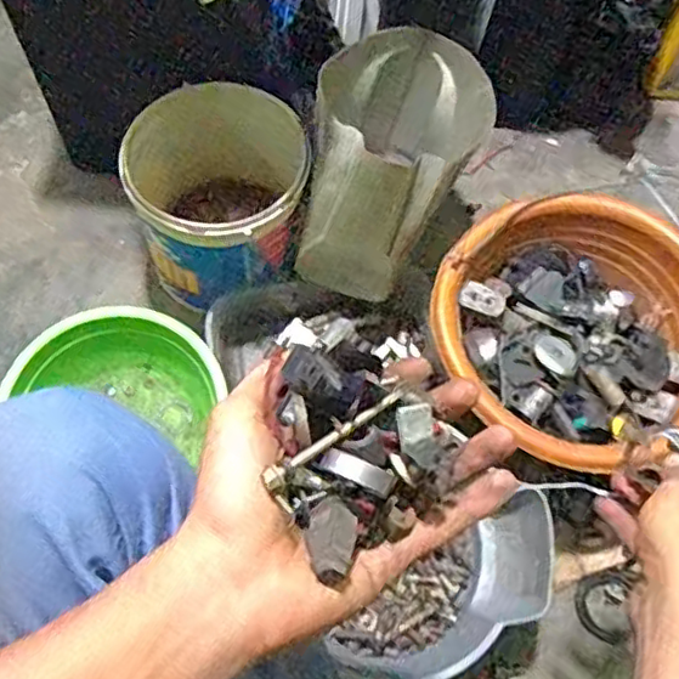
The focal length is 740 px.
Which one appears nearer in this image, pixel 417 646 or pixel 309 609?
pixel 309 609

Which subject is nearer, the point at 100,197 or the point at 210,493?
the point at 210,493

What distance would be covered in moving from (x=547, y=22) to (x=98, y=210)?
0.57 m

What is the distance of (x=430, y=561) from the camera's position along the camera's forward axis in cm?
72.1

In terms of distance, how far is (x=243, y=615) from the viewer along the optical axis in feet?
0.97

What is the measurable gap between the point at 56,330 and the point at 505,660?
1.757ft

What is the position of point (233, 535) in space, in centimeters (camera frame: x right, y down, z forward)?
(-4.4, 7.9, 30.2)

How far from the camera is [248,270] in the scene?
77.2 centimetres

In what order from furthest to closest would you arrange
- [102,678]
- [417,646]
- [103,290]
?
[103,290]
[417,646]
[102,678]

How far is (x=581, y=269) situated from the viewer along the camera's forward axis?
0.74 m

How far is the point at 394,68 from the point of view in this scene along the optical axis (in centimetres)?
78.8

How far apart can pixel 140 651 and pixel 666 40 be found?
915mm

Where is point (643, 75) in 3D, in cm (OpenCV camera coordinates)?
(36.6, -32.4, 92.7)

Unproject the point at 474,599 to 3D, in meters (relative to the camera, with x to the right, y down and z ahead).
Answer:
(0.122, 0.240, 0.713)

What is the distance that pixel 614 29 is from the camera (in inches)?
33.74

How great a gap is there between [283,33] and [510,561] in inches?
21.82

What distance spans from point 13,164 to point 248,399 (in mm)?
734

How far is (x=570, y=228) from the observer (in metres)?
0.76

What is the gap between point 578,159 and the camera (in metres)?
0.96

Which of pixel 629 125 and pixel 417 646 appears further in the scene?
pixel 629 125

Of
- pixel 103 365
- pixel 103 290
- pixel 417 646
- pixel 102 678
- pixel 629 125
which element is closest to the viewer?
pixel 102 678

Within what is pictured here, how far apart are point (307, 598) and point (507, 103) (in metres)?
0.75

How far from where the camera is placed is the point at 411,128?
84.5 centimetres
